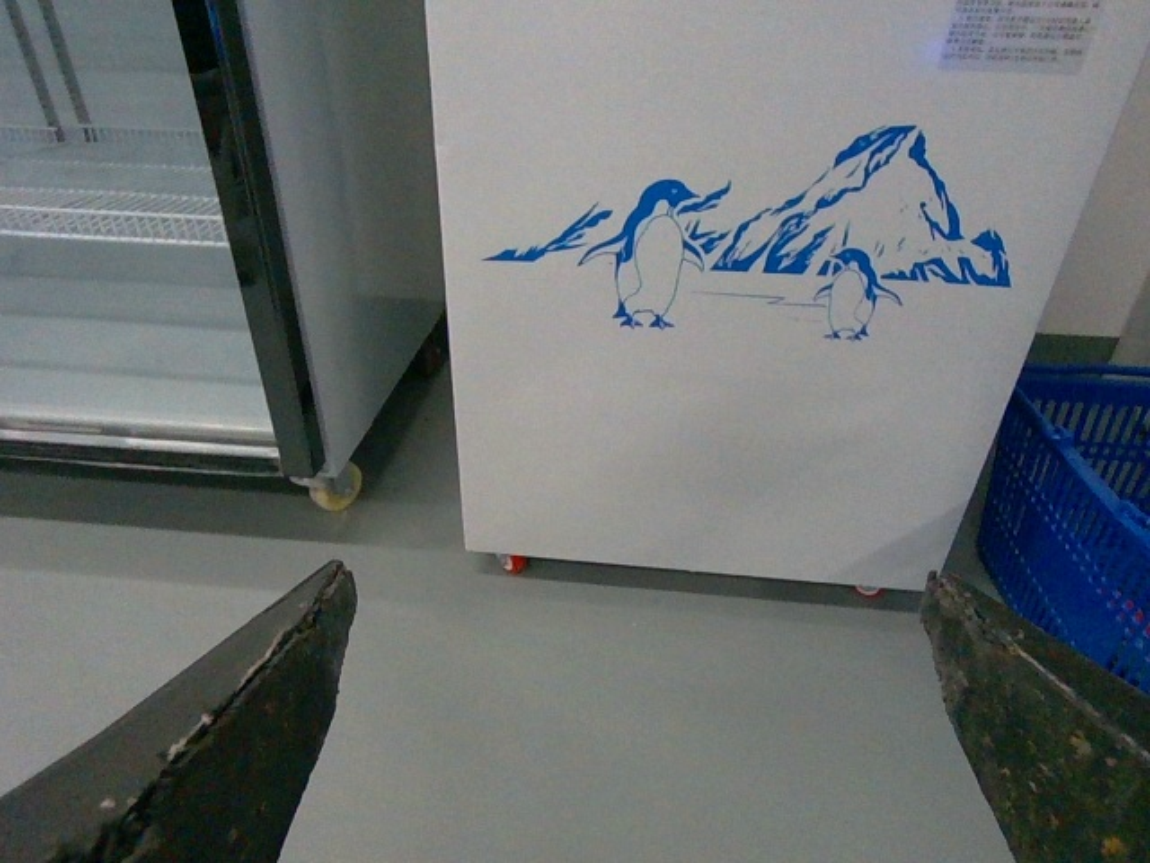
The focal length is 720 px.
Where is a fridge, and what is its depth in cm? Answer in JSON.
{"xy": [757, 238], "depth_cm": 57.7}
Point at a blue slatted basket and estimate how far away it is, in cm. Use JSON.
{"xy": [1064, 534], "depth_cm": 69.6}
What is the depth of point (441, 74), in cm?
55.0
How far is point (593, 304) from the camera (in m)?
0.627
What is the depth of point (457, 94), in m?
0.556
